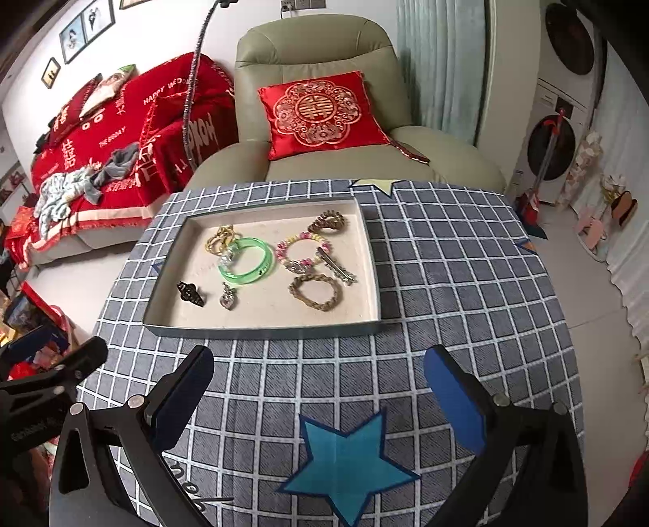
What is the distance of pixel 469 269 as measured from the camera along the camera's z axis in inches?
12.12

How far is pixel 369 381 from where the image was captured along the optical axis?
0.24 m

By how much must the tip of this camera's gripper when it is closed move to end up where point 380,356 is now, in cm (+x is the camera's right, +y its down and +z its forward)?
(6.6, 4.9, 12.3)

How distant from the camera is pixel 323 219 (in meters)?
0.37

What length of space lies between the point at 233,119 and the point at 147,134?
52.3 centimetres

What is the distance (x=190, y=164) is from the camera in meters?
0.78

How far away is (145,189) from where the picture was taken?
758 millimetres

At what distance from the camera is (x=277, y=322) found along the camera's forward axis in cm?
28.5

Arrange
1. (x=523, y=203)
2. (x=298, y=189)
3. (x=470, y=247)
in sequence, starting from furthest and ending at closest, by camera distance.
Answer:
(x=523, y=203) > (x=298, y=189) > (x=470, y=247)

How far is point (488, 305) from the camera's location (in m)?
0.27

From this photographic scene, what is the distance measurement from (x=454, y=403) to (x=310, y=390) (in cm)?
18.6

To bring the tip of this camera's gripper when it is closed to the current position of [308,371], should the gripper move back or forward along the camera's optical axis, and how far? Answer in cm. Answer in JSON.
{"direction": "forward", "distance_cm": 12.0}

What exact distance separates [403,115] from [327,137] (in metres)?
0.45

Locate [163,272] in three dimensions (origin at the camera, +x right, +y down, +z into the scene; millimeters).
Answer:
(-226, -6, 316)

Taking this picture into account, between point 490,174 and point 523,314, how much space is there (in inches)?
20.12

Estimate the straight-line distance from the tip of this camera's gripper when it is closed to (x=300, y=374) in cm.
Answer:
13.8

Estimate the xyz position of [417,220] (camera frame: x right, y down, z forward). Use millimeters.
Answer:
(161, -91, 375)

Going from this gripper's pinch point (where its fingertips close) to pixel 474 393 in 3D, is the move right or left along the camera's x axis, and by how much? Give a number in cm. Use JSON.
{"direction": "right", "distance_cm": 5.3}

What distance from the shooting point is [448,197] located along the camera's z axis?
40.5cm

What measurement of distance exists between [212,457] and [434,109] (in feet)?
4.23

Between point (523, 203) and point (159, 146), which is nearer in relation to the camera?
point (159, 146)

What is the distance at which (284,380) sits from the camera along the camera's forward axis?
0.25 meters

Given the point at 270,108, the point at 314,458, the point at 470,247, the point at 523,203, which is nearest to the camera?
the point at 314,458

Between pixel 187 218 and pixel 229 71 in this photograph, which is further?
pixel 229 71

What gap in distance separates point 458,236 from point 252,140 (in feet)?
3.14

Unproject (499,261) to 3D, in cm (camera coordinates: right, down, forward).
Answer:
(27.9, -2.4, 31.0)
